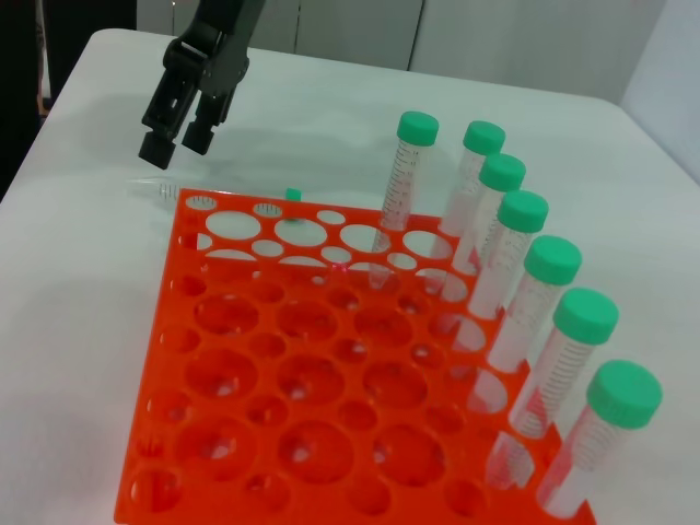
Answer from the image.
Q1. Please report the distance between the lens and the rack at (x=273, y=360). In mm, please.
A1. Approximately 287 mm.

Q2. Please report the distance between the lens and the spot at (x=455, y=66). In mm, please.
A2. Approximately 1604 mm.

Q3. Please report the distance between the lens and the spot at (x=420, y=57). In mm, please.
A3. Approximately 1814 mm.

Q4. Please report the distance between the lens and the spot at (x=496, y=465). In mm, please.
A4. Approximately 282 mm.

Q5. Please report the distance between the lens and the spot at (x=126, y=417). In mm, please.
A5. Approximately 320 mm.

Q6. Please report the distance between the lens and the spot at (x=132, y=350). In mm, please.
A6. Approximately 354 mm.

